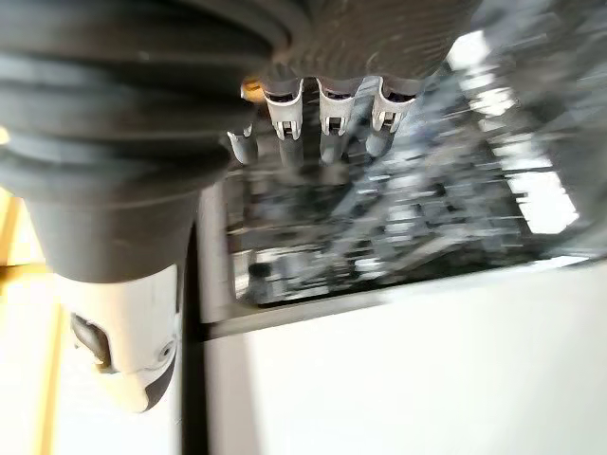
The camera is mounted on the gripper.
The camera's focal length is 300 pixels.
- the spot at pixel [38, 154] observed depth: 0.05 meters
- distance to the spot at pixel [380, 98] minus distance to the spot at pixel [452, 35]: 0.07 meters
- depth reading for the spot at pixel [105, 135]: 0.05 meters
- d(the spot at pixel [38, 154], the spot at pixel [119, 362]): 0.05 meters
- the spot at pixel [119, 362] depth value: 0.08 meters
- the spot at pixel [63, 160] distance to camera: 0.05 meters
